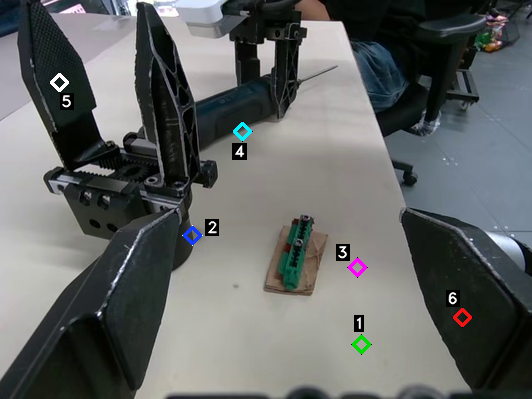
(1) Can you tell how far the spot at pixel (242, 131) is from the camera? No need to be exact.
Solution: 32 cm
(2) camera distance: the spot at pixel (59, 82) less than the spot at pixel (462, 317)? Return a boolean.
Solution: False
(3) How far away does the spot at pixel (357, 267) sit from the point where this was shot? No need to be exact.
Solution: 20 cm
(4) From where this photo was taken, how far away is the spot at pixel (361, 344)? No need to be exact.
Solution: 16 cm
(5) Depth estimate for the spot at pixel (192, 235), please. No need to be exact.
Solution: 21 cm
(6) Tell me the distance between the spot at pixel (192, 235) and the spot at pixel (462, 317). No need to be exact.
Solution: 16 cm
